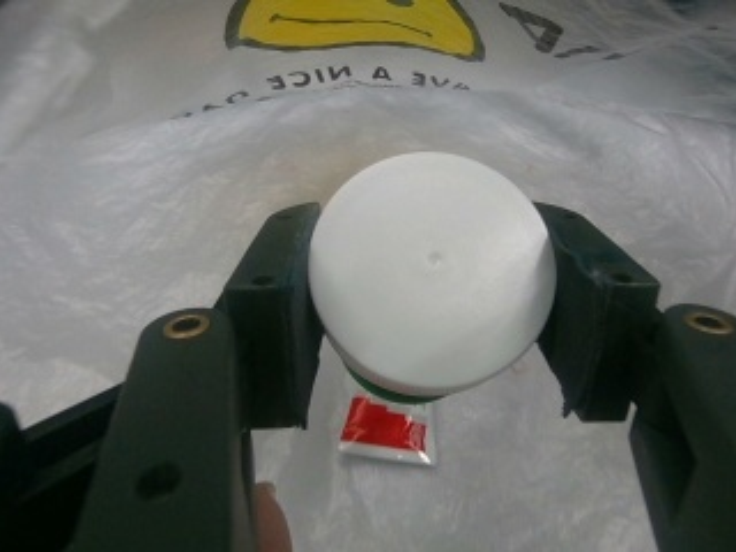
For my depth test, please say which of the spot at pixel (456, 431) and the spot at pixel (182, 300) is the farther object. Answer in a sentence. Out of the spot at pixel (456, 431) and the spot at pixel (182, 300), the one further from the camera is the spot at pixel (182, 300).
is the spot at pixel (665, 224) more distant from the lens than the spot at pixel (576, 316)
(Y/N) Y.
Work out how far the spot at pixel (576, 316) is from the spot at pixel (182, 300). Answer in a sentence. The 3D distance between the spot at pixel (576, 316) and the spot at pixel (182, 300) comes to 0.178 meters.
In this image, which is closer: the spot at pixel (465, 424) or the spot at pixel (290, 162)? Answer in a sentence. Of the spot at pixel (465, 424) and the spot at pixel (290, 162), nearest the camera position is the spot at pixel (465, 424).
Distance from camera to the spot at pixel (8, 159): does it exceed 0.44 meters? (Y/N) N.
